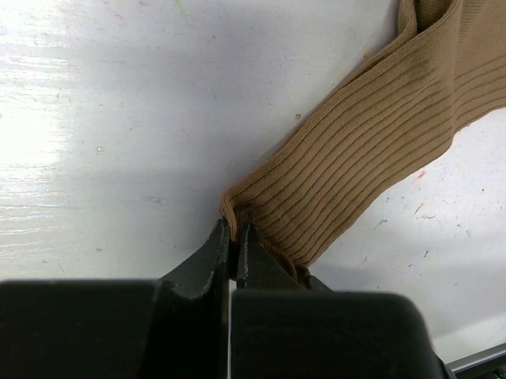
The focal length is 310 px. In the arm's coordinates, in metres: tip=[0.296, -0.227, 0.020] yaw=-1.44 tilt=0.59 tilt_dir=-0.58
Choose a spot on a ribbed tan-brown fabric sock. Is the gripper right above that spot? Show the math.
Ribbed tan-brown fabric sock: pixel (392, 118)
Spot straight below the gripper: (232, 218)
Error right in the image ≈ 0.091 m
Error up in the image ≈ 0.045 m
Image right, in the arm's axes = (cos(yaw), sin(yaw)) = (cos(-1.44), sin(-1.44)) = (0.130, -0.991)
Image up, in the arm's axes = (-sin(yaw), cos(yaw)) = (0.991, 0.130)
Move = error right × image right + error up × image up = 0.091 × (0.130, -0.991) + 0.045 × (0.991, 0.130) = (0.056, -0.084) m
New position = tip + move = (0.296, -0.227) + (0.056, -0.084) = (0.352, -0.311) m
Distance to move = √(0.056² + (-0.084)²) = 0.101 m
Lined up (within 0.02 m)? 0.101 ≥ 0.02, so no
